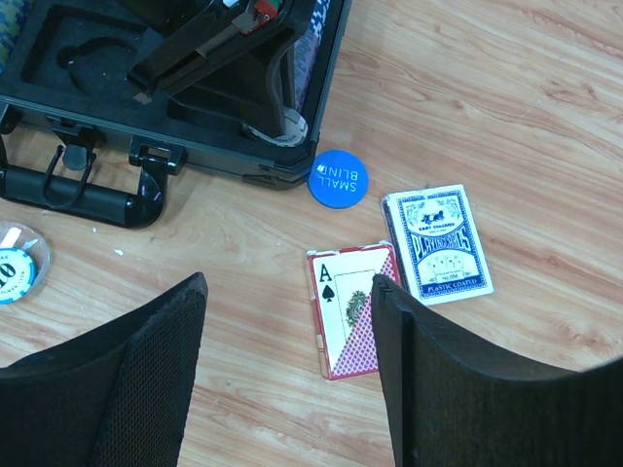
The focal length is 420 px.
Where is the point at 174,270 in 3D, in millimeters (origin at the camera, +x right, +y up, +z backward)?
(-103, -28, -313)

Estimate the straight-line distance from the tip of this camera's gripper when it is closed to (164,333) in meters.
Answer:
0.05

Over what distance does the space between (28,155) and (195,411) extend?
0.23 m

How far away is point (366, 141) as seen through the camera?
0.36 meters

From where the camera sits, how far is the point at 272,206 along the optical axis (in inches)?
13.22

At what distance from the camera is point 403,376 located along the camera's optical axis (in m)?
0.10

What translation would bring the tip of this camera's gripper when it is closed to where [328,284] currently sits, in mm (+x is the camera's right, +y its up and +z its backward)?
(20, -18, -156)

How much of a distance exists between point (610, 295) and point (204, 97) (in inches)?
14.15

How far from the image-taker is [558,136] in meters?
0.39

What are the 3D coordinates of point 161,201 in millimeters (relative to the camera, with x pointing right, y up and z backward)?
(-109, 23, -300)

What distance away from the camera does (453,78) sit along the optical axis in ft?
1.28

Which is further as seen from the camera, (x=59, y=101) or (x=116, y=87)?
(x=116, y=87)

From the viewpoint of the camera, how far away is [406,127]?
1.214 ft

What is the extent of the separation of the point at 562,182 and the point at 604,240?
0.202 ft

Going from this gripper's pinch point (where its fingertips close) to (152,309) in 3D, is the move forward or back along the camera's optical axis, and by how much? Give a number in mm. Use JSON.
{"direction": "back", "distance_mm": 42}

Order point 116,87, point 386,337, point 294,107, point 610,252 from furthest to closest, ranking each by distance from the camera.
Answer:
point 610,252, point 116,87, point 294,107, point 386,337

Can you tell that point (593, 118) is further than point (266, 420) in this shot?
Yes

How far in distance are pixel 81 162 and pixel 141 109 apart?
0.06m

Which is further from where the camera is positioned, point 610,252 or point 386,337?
point 610,252

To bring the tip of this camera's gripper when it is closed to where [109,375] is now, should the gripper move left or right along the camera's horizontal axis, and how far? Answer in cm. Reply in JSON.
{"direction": "left", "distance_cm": 2.9}

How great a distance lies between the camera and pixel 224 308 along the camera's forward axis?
0.31 metres

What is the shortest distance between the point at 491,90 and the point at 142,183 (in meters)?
0.32

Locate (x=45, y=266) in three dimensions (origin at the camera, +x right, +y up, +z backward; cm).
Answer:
(-19.3, -2.4, -29.9)

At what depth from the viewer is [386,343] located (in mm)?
121

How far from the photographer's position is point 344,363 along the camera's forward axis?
0.29m

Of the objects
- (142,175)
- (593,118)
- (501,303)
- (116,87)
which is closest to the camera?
(142,175)

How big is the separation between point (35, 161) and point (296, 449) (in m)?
0.29
